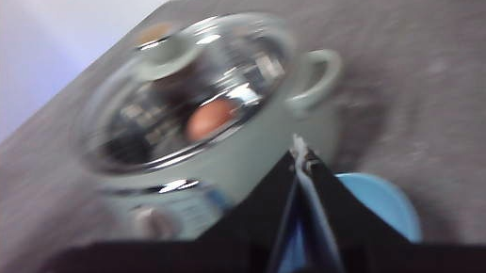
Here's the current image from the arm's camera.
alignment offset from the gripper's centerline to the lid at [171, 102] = Left 15.4 centimetres, then down 14.1 centimetres.
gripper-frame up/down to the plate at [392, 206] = Down 14.4 centimetres.
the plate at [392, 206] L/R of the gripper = Right.
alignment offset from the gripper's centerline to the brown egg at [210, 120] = Left 9.4 centimetres, then down 13.1 centimetres.
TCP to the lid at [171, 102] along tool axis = 35.2 centimetres.
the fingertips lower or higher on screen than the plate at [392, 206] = Higher.
